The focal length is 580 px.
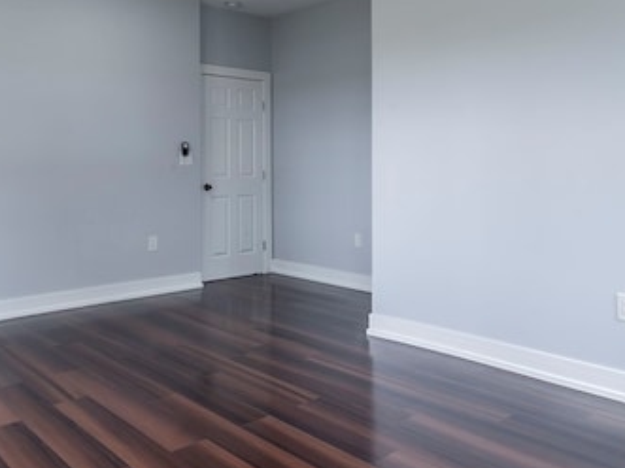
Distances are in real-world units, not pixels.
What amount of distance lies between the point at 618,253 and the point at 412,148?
133 centimetres

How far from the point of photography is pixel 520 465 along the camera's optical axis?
2.25 m

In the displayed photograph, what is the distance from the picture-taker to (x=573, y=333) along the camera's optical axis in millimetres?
2989

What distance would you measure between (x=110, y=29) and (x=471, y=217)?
11.0 feet

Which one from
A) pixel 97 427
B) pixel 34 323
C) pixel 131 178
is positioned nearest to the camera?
pixel 97 427

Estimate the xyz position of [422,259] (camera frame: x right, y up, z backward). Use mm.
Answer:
(678, -147, -3651)

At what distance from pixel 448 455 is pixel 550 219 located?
4.45 ft

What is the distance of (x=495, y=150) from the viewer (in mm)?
3217

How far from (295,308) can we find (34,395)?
2123mm

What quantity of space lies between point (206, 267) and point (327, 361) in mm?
2594

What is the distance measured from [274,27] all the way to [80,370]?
413 centimetres

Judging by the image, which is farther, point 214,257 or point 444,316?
point 214,257

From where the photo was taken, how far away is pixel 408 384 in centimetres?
305

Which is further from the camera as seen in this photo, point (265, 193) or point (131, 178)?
point (265, 193)

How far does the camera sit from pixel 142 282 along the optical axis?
5.09m

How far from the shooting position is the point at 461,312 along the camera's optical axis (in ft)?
11.4

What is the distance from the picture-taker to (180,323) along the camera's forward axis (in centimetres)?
419

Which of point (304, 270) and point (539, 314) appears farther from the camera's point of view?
point (304, 270)

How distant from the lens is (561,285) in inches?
118

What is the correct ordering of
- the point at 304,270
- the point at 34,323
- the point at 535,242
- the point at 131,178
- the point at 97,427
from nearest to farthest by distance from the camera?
the point at 97,427
the point at 535,242
the point at 34,323
the point at 131,178
the point at 304,270

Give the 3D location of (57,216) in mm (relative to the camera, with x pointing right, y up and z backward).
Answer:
(-2001, 152, -4574)

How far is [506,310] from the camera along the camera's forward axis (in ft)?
10.7

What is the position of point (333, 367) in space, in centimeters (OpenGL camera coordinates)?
(11, -72, -331)
